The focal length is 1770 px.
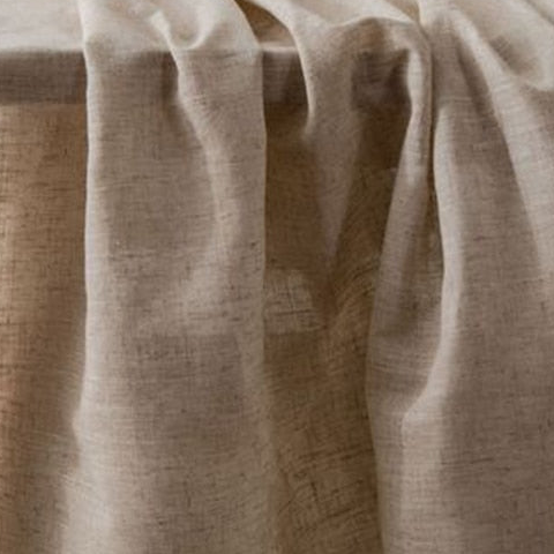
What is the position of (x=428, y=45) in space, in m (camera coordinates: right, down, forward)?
(0.11, -0.17, 1.32)

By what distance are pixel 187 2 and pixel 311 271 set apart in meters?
0.23

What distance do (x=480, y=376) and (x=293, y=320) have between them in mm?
167

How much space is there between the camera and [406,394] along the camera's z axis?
1.34m

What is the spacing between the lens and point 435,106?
4.32 feet

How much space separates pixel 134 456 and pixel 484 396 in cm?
26

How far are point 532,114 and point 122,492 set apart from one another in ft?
1.32

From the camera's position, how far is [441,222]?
1.32 meters

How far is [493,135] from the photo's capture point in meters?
1.33

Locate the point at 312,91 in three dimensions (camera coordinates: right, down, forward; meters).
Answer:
(0.03, -0.13, 1.29)

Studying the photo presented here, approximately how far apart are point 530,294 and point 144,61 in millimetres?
334

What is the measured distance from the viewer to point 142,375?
1274 mm

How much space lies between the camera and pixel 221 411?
129 centimetres

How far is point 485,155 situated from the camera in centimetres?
132

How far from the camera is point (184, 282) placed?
129 cm

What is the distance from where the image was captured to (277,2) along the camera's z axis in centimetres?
136

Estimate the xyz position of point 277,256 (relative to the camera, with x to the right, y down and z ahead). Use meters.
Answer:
(0.00, -0.02, 1.41)

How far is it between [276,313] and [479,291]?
178 millimetres
